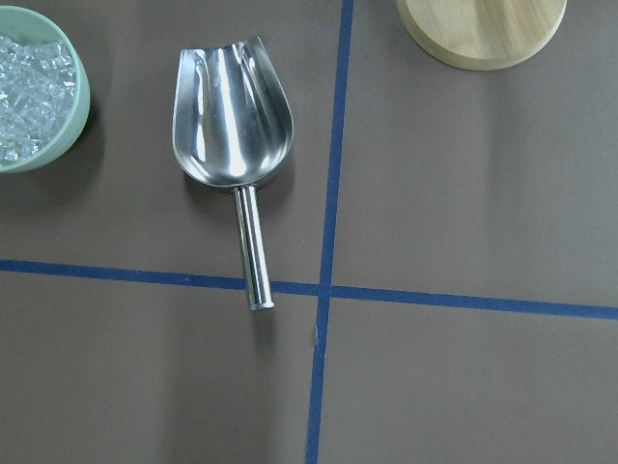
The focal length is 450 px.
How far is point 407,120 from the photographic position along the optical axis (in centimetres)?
39.3

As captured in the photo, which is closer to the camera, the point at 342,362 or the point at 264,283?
the point at 264,283

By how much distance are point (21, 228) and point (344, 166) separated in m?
0.288

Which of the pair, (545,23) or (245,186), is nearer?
(245,186)

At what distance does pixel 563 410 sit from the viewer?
36.5 centimetres

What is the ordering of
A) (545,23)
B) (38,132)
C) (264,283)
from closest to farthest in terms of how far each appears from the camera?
(264,283)
(38,132)
(545,23)

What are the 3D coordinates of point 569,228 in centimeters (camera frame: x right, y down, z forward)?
(22.1, -0.2, 38.0)

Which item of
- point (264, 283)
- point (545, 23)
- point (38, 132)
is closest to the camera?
point (264, 283)

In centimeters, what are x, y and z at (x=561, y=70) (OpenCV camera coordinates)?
(22.3, -14.2, 39.5)

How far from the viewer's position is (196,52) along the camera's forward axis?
38.6 cm

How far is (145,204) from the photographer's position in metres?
0.391

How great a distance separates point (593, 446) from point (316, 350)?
0.238m

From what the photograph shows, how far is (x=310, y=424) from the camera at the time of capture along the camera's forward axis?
1.207ft

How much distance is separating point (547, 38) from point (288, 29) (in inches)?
9.00

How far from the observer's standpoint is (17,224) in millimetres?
391

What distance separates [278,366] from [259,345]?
24 millimetres

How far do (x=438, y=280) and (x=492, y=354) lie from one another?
0.074 m

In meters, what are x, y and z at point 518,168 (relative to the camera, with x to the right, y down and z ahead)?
(0.180, -0.054, 0.387)

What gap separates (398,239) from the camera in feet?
1.255

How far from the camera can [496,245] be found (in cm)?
38.0

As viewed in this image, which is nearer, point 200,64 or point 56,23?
point 200,64

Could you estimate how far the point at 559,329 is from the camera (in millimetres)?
372

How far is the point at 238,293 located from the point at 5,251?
20.9 centimetres
